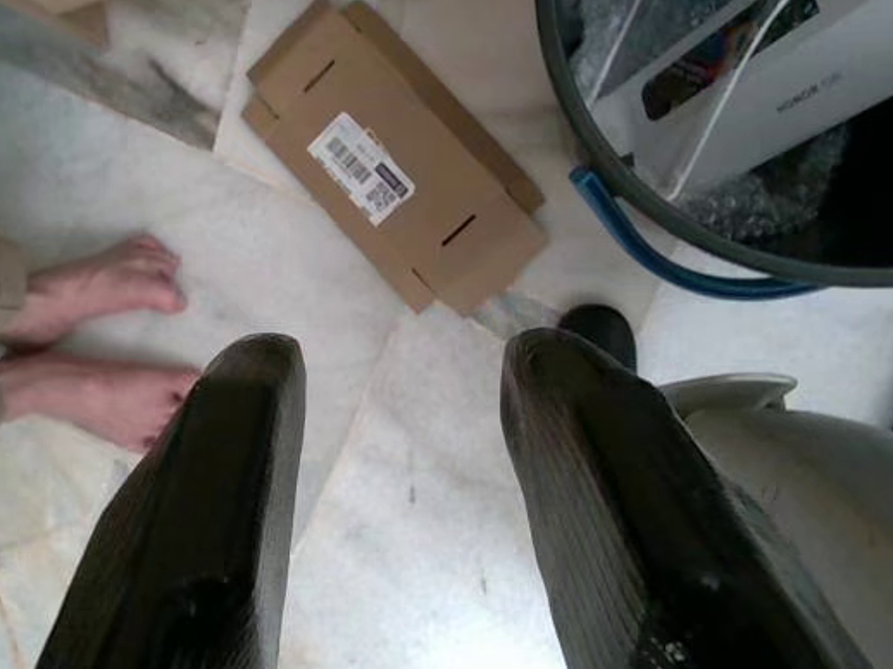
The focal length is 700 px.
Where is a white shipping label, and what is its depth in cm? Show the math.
Position in the image: (345, 150)
Edge pixels: (327, 128), (396, 207)
Size in the image = √((396 - 327)² + (207 - 128)²) = 105 px
Real size ≈ 9.6 cm
Depth = focal length × real size / size in the image = 700 × 9.6 / 105 = 64.0 cm
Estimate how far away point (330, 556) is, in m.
0.664
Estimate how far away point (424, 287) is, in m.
0.623
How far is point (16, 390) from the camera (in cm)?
64.7
